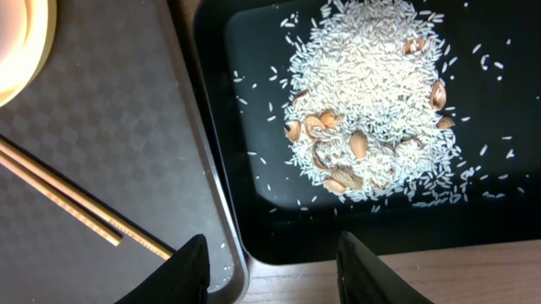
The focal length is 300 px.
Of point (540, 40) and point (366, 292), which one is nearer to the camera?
point (366, 292)

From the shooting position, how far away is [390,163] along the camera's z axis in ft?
0.729

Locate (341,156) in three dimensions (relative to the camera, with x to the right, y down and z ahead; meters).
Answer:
(0.053, 0.003, 0.224)

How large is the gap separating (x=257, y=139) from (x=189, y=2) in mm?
106

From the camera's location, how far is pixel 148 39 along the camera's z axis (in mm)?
210

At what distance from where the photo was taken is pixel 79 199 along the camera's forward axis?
25.1 centimetres

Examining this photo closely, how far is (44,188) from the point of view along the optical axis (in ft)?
0.820

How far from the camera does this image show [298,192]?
9.56 inches

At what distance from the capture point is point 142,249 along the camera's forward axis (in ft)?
0.890

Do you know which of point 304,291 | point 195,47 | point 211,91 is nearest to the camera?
point 195,47

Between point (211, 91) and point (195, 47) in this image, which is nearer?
point (195, 47)

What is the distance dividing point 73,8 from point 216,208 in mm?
182

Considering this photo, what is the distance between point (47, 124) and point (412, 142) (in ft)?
0.931

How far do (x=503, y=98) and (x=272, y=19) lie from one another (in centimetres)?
17.1

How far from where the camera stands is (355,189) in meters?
0.232

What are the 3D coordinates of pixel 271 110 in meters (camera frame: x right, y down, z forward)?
(0.001, -0.031, 0.222)

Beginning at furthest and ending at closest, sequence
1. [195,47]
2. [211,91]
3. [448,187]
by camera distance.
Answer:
1. [448,187]
2. [211,91]
3. [195,47]

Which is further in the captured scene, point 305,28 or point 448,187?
point 448,187

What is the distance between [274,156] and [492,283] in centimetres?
22.7

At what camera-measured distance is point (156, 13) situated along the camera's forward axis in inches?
8.02

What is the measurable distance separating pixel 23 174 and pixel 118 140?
3.59 inches

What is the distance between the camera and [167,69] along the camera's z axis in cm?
21.6

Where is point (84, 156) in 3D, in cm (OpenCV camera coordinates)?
(-15.3, 0.4, 24.3)
